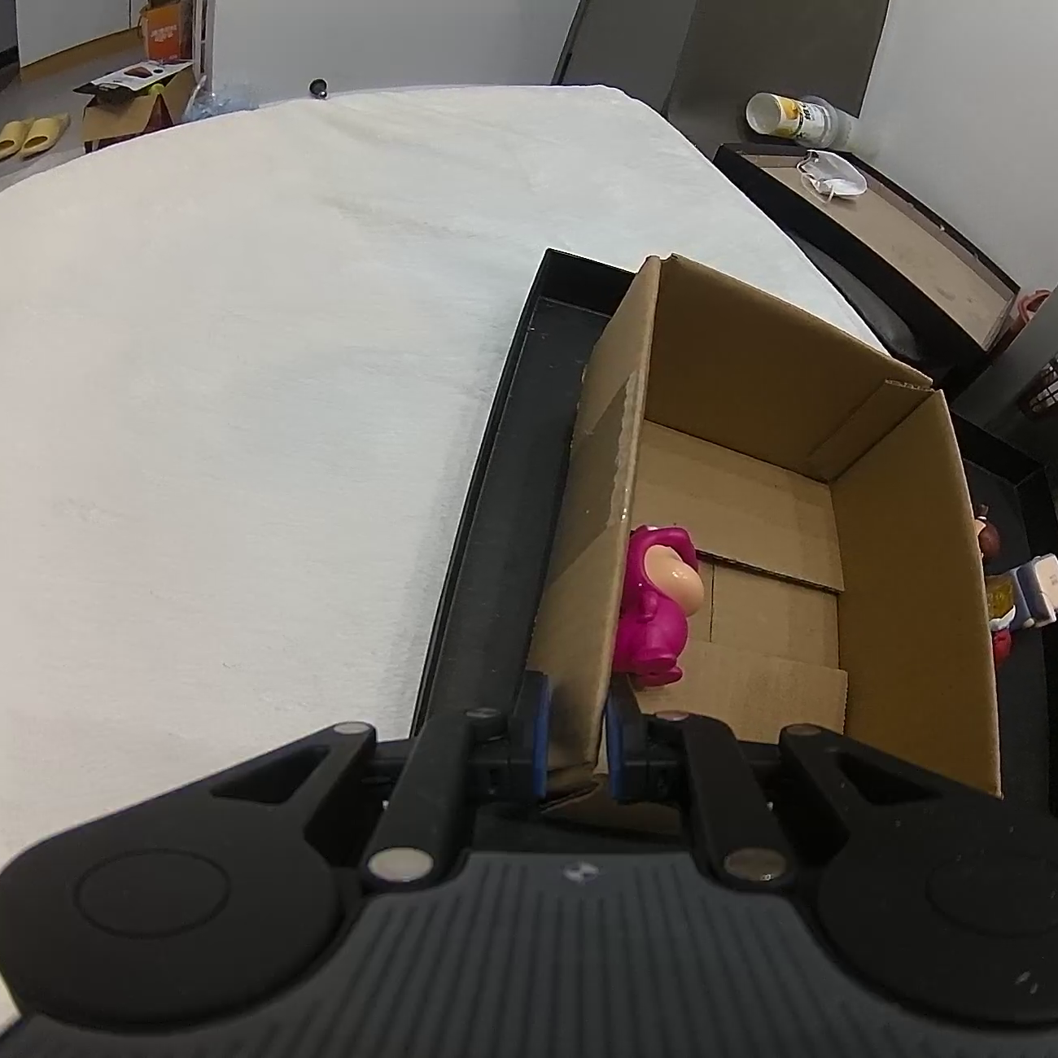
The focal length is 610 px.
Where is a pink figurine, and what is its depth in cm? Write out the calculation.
Location: (657, 607)
Edges: (649, 687), (670, 525)
Size in pixels = √((670 - 649)² + (687 - 525)²) = 163 px
Physical size ≈ 6.1 cm
Depth = focal length × physical size / size in pixels = 610 × 6.1 / 163 = 22.8 cm
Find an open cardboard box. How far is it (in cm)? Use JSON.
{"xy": [902, 570], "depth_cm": 23.4}
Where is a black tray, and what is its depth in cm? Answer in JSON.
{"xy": [496, 487], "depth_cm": 25.8}
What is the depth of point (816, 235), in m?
0.50
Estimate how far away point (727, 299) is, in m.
0.22
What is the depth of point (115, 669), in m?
0.18
